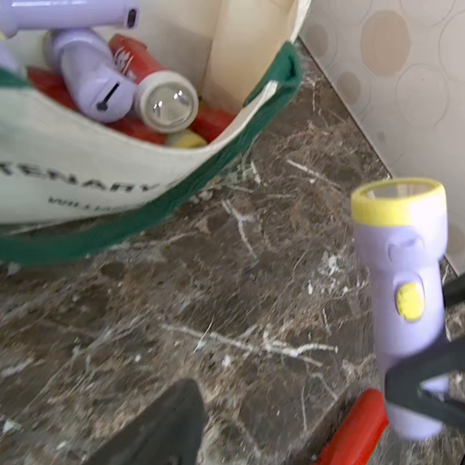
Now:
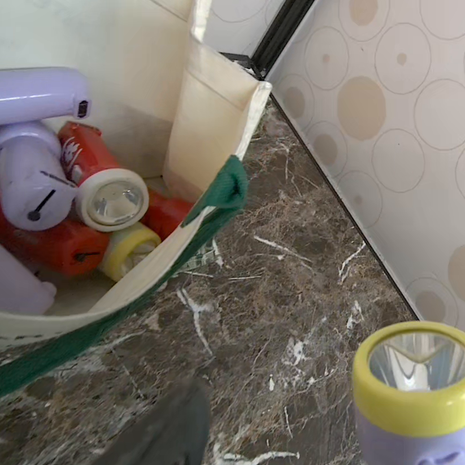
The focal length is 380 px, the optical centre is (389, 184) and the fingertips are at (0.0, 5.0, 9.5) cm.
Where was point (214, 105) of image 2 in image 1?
[259, 7]
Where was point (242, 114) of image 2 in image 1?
[288, 14]
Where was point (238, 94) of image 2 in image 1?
out of view
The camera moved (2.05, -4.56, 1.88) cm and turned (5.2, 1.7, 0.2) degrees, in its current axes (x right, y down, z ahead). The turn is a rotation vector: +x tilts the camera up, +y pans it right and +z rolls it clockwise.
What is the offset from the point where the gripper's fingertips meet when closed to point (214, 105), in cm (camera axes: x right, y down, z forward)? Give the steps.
Same point in image 1: (259, 7)
Lens distortion: small, but non-square pixels can throw off triangulation
Depth: about 29.0 cm
Right of the camera: about -13.4 cm
Down from the camera: about -5.6 cm
Offset = (right, down, depth) - fingertips = (-13.4, -5.6, 29.0) - (0.0, 5.0, 9.5) = (-13.4, -10.6, 19.5) cm
Between the fingers? no
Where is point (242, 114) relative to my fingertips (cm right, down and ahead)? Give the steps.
Same point in image 1: (288, 14)
Lens distortion: small, but non-square pixels can throw off triangulation
Depth: about 27.5 cm
Right of the camera: about -10.6 cm
Down from the camera: about -4.7 cm
Offset = (right, down, depth) - fingertips = (-10.6, -4.7, 27.5) - (0.0, 5.0, 9.5) = (-10.6, -9.7, 18.0) cm
Between the fingers? no
